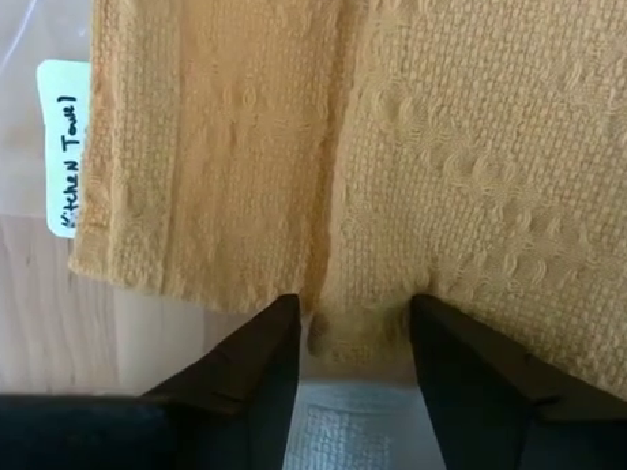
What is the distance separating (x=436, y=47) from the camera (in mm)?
97

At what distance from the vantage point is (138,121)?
0.369 feet

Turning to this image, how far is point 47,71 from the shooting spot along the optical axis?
0.122 metres

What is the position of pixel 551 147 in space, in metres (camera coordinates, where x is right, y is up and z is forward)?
(0.052, 0.019, 0.096)

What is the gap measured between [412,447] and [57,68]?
142 millimetres

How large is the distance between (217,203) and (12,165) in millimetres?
68

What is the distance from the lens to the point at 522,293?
101mm

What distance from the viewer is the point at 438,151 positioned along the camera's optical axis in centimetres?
10.1

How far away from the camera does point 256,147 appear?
112 millimetres

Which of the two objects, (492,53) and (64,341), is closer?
(492,53)

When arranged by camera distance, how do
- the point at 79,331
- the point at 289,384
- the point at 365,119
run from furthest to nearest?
the point at 79,331, the point at 365,119, the point at 289,384

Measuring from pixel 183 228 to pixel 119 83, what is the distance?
3.9 centimetres

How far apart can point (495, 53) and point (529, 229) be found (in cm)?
3.9

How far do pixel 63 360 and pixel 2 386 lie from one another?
27mm

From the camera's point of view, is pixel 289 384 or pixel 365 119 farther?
pixel 365 119

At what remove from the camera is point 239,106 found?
0.366 feet

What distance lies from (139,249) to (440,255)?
7.9 cm

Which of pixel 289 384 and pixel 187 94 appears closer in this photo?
pixel 289 384

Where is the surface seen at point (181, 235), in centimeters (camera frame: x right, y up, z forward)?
(-3.6, 0.0, 11.9)

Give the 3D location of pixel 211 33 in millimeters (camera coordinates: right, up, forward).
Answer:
(-25, 50, 109)

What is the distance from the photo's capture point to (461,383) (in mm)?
80

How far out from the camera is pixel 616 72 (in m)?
0.092

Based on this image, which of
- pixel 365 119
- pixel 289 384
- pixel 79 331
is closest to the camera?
pixel 289 384
